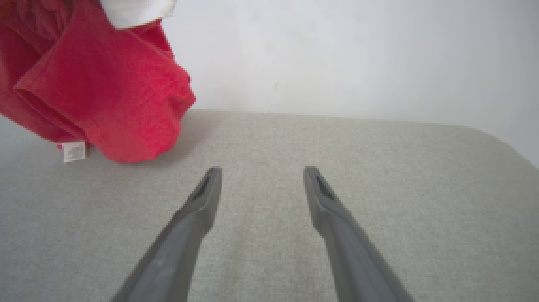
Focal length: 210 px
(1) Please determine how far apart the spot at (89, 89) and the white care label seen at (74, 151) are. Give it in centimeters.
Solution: 13.6 centimeters
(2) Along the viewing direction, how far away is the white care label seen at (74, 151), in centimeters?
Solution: 27.1 centimeters
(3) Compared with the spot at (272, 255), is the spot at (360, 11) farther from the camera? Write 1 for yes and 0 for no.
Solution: 1
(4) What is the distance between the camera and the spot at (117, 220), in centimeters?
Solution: 19.0 centimeters
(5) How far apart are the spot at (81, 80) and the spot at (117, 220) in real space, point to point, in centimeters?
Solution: 13.4 centimeters
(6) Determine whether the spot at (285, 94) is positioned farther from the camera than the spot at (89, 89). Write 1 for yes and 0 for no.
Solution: 1
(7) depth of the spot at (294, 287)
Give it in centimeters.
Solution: 15.2 centimeters
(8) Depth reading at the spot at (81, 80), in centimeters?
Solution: 18.4 centimeters
